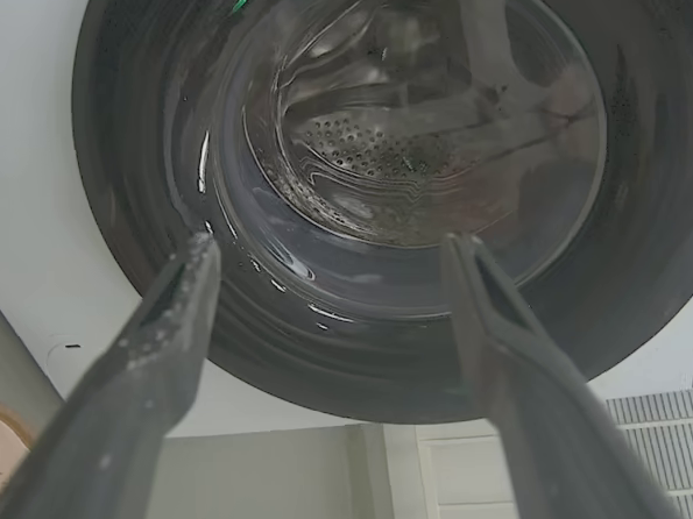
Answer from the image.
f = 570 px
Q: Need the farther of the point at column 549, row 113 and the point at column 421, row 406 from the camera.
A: The point at column 421, row 406.
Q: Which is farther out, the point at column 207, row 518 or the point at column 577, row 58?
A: The point at column 207, row 518.
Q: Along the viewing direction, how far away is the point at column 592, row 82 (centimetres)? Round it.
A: 40 centimeters.
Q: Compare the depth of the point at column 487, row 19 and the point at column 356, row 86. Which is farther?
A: The point at column 356, row 86.
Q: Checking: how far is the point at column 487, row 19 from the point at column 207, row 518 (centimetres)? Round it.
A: 91 centimeters.
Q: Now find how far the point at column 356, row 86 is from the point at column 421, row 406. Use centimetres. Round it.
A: 30 centimeters.
